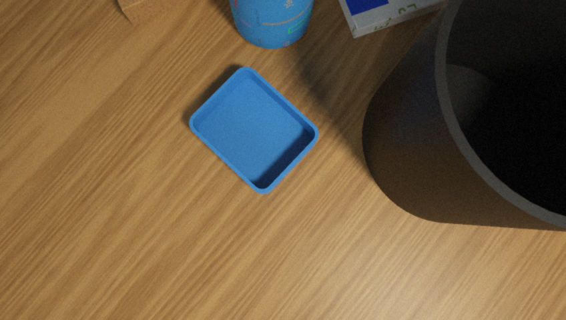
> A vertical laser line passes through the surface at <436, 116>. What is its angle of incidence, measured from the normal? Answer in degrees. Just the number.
90
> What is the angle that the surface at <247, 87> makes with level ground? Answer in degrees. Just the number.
0
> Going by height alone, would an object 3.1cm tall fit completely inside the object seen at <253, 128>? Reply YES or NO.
NO
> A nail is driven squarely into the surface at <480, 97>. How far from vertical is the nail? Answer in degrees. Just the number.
0
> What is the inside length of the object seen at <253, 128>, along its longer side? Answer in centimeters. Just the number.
6.2
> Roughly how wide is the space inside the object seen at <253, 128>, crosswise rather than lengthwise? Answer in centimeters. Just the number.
5.0
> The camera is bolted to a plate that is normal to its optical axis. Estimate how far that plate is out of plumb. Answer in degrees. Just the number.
82
